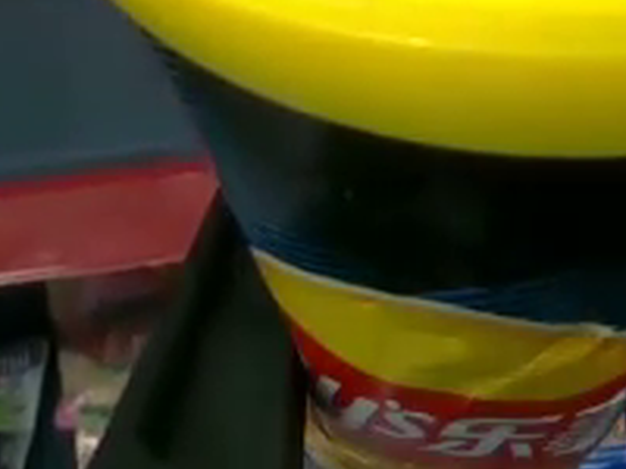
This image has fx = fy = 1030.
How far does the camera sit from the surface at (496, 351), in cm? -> 7
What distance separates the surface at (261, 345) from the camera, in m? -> 0.09
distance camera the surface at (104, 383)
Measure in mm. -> 800
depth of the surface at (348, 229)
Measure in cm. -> 6
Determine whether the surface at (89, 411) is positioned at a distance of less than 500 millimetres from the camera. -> no
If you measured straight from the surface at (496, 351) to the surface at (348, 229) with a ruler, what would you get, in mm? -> 16
